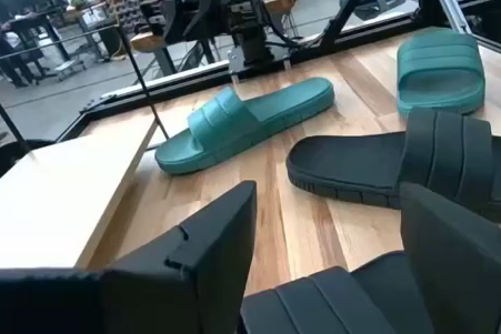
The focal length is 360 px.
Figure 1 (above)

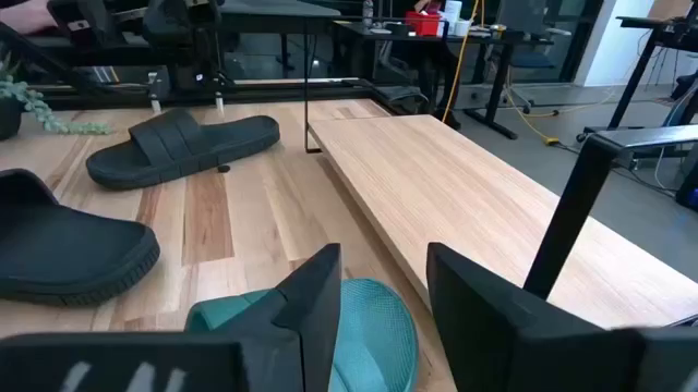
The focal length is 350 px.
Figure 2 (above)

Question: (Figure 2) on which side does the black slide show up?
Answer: left

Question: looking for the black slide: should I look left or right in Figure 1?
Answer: right

